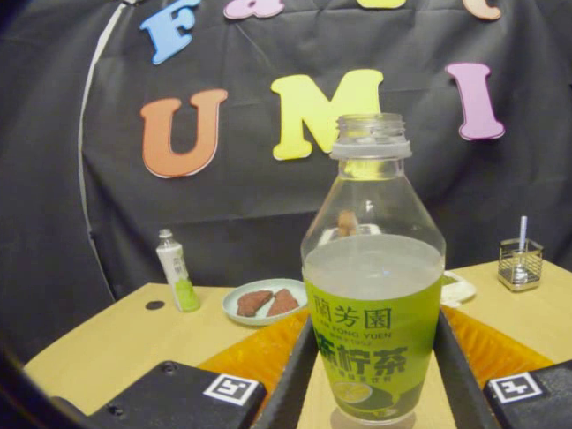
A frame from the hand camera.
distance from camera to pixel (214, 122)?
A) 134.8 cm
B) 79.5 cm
B
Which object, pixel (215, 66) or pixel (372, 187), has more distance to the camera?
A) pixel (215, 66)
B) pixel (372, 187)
A
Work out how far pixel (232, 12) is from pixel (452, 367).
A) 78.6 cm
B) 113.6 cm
B
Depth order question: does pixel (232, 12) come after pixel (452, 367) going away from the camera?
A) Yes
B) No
A
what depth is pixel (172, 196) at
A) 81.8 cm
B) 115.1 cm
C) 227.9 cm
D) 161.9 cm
A
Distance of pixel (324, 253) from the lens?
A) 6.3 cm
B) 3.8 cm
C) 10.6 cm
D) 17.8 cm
C
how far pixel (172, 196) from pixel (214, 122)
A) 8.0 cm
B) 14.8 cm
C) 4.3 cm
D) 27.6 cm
D
